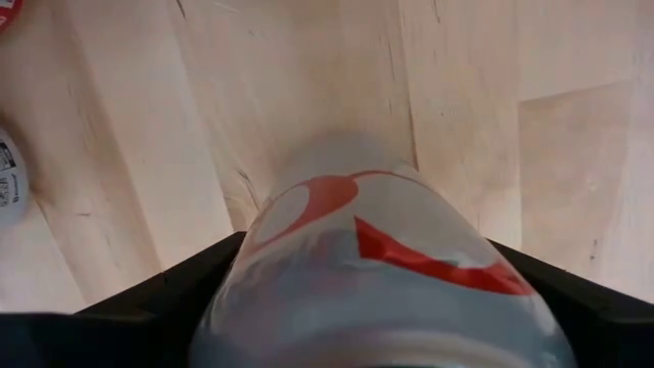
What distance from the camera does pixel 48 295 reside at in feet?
0.577

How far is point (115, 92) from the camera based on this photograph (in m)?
0.145

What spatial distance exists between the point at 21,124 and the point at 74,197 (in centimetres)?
3.9

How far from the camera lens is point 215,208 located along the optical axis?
0.525 ft

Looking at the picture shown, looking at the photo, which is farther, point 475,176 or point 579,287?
point 475,176

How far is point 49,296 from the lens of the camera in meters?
0.176

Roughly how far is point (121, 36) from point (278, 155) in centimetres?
8.2

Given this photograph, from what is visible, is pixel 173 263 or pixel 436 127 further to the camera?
pixel 173 263

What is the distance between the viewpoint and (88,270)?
0.561 ft

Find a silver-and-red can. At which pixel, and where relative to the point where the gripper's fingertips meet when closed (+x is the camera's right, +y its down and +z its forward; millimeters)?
(378,276), offset (-2, -3, -53)

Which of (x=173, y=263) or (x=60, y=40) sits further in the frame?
(x=173, y=263)

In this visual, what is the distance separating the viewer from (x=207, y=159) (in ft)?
0.502

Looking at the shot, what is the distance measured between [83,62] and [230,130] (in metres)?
0.068

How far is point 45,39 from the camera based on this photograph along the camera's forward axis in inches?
5.47

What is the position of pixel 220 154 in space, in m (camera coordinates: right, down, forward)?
(-0.048, -0.014, 0.152)

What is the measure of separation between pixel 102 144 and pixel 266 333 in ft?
0.466

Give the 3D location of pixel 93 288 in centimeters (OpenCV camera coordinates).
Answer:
(-12.3, 5.4, 17.4)

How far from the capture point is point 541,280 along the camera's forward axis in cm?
7.1
